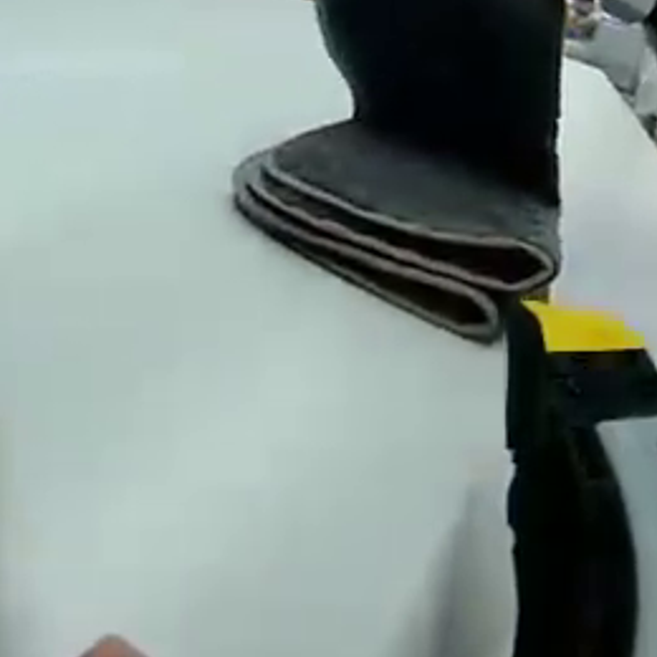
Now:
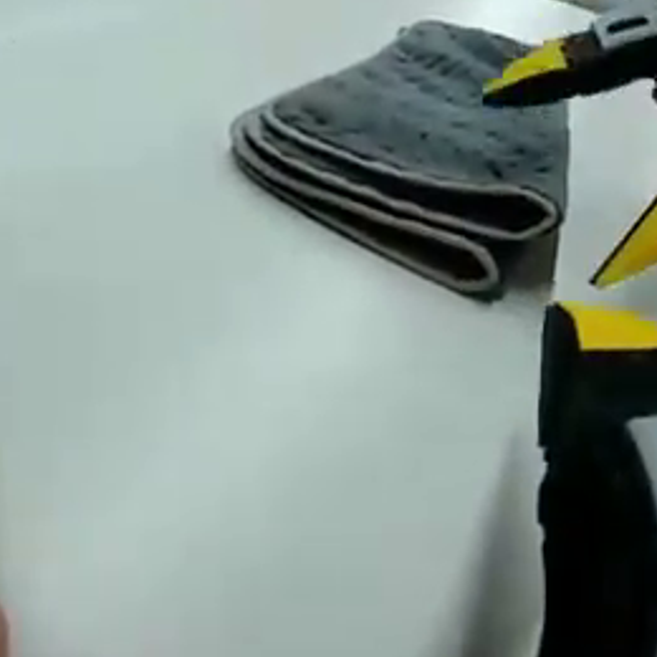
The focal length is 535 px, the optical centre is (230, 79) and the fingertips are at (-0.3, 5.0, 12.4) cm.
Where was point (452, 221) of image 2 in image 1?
[452, 270]
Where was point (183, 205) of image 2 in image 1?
[188, 246]
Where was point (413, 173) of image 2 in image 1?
[412, 224]
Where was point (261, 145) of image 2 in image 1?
[262, 193]
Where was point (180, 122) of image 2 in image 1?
[184, 166]
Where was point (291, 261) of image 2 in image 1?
[293, 303]
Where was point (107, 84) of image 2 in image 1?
[116, 123]
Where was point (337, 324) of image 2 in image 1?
[337, 363]
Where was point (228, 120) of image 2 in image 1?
[231, 166]
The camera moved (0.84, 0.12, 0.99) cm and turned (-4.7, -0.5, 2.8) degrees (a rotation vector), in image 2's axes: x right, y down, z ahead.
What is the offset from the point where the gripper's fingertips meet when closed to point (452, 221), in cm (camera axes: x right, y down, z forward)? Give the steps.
Match in image 1: (452, 270)
Lens distortion: too large to triangulate
Depth by eye ≈ 20.4 cm
Right of the camera ≈ 9.2 cm
Down from the camera ≈ 5.9 cm
Offset = (right, down, depth) - fingertips = (9.2, 5.9, 20.4) - (-0.3, 5.0, 12.4) = (9.5, 0.9, 8.0) cm
Between the fingers? no
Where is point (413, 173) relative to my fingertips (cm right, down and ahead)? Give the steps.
Match in image 1: (412, 224)
Lens distortion: too large to triangulate
Depth by eye ≈ 23.0 cm
Right of the camera ≈ 8.3 cm
Down from the camera ≈ 4.3 cm
Offset = (right, down, depth) - fingertips = (8.3, 4.3, 23.0) - (-0.3, 5.0, 12.4) = (8.6, -0.7, 10.6) cm
Between the fingers? no
